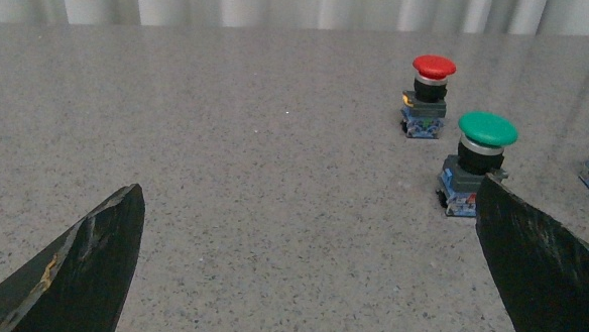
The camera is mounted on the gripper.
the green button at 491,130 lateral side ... right
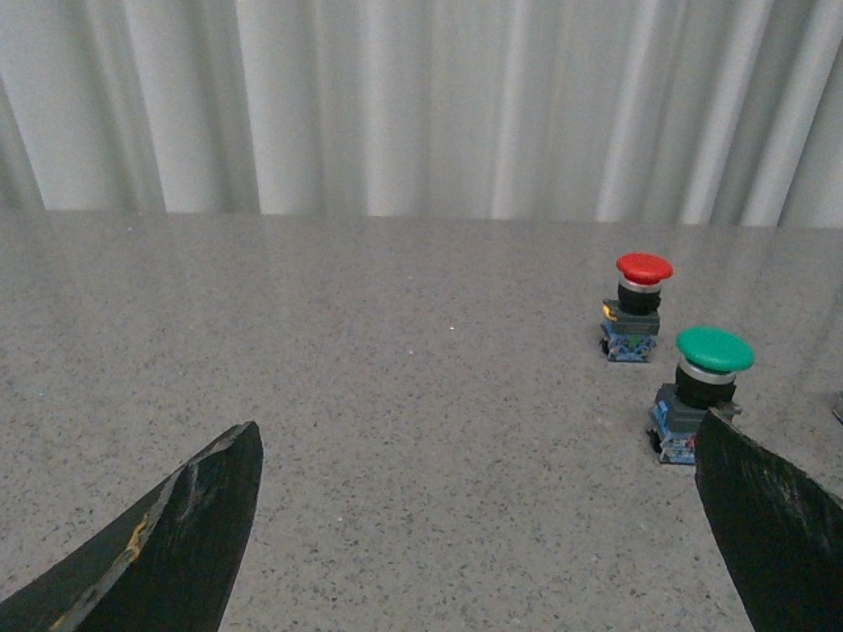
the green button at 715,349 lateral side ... right
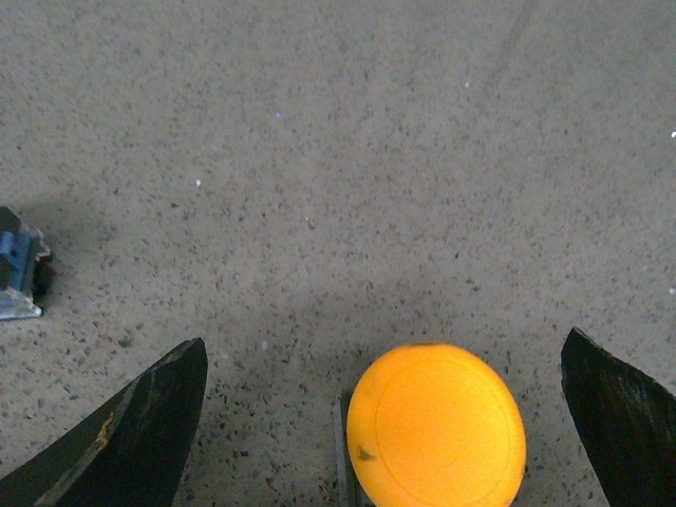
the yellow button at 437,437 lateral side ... right
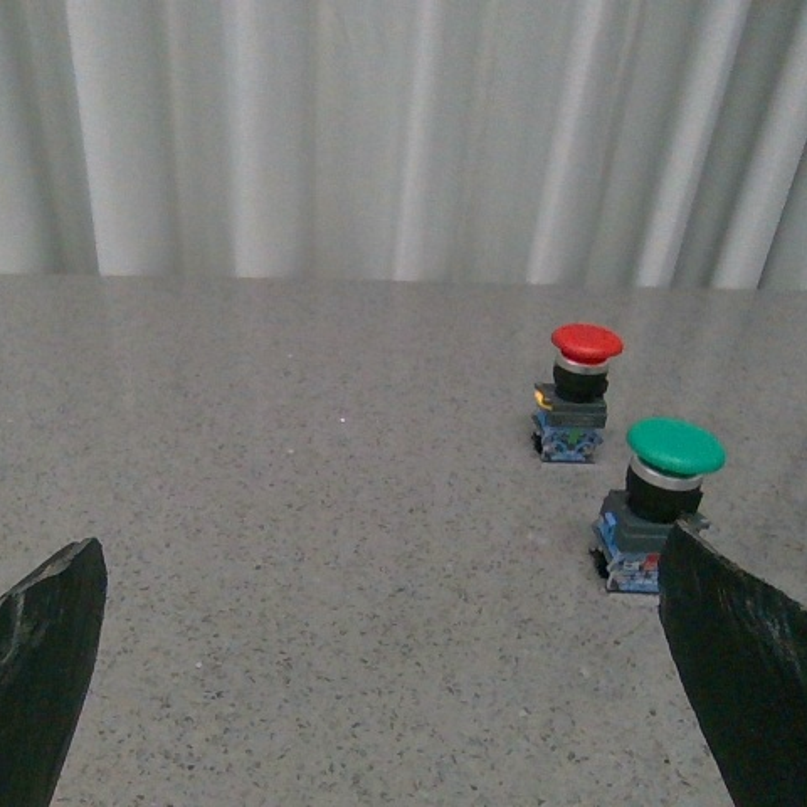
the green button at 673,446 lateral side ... right
